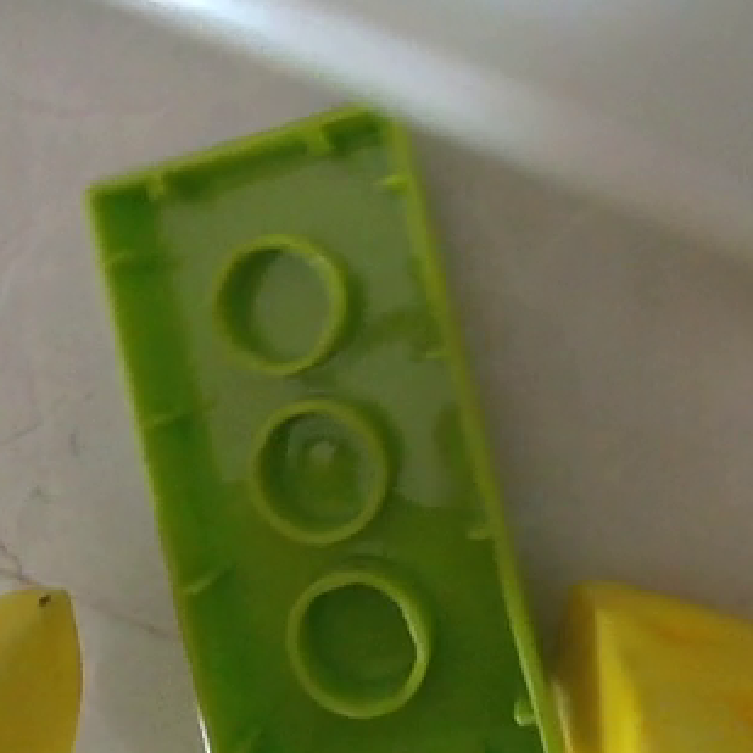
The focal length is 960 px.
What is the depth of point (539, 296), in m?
0.10
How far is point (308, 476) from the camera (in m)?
0.09
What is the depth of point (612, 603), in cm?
8.3
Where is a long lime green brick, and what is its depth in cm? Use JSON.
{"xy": [366, 673], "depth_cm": 9.3}
